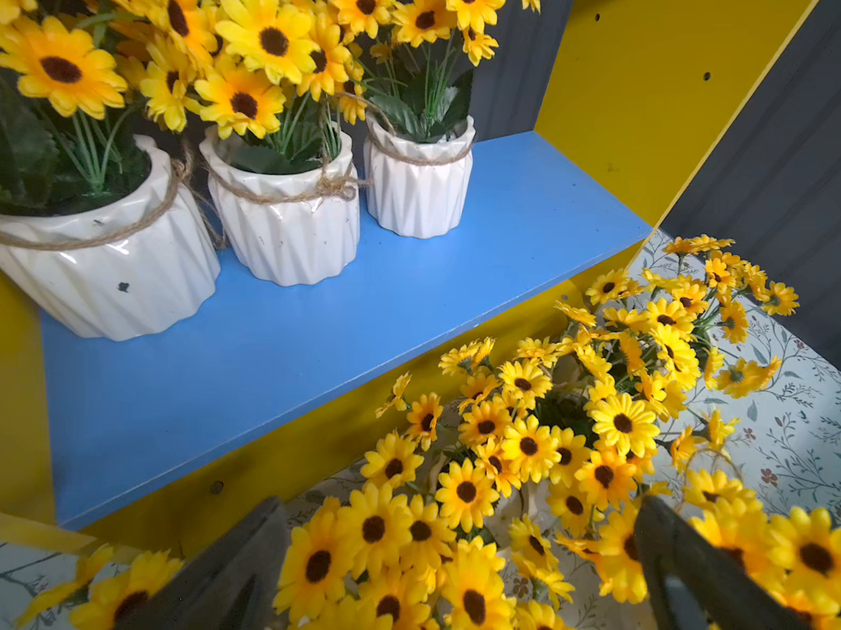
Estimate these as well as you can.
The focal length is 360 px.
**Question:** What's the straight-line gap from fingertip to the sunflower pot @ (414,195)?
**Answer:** 227 millimeters.

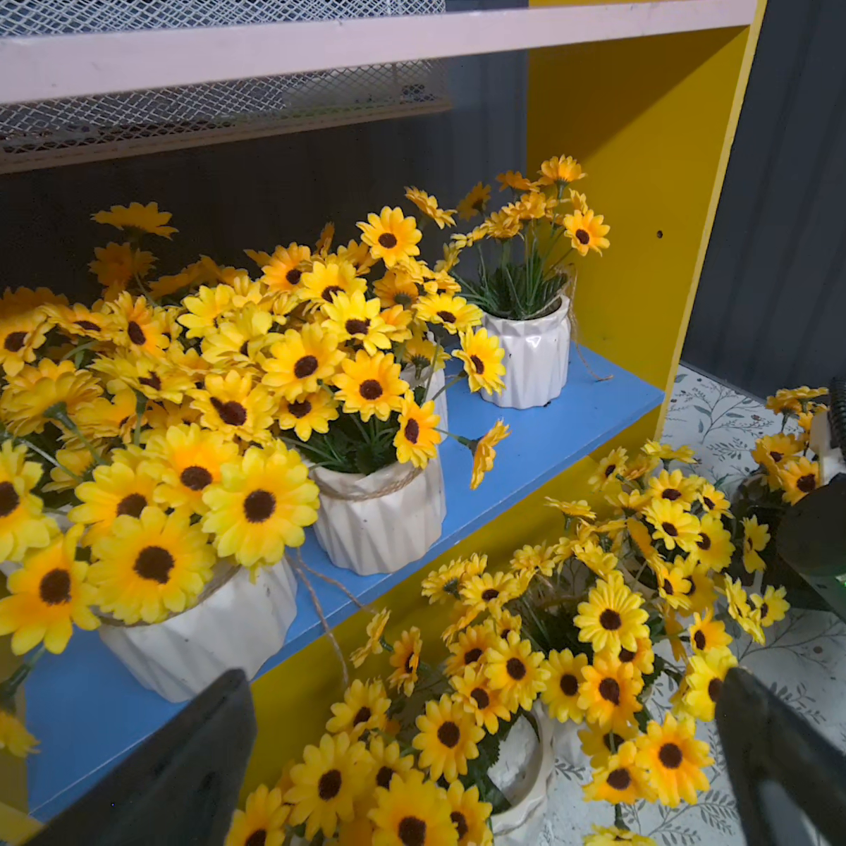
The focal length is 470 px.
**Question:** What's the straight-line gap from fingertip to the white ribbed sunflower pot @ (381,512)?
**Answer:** 189 millimeters.

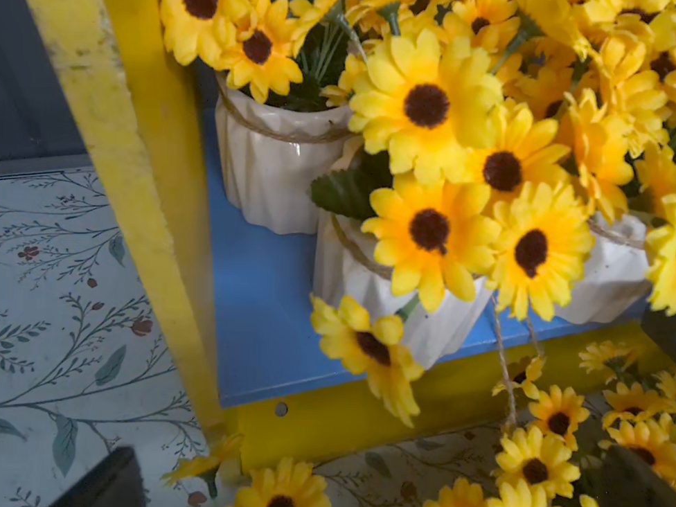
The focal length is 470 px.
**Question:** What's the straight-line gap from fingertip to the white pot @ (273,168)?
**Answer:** 167 millimeters.

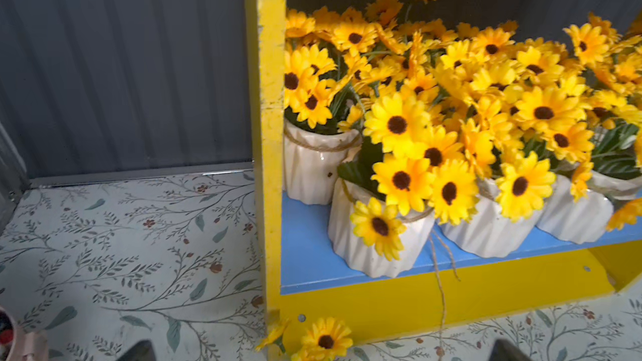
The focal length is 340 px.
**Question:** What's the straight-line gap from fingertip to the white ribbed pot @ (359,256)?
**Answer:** 196 millimeters.

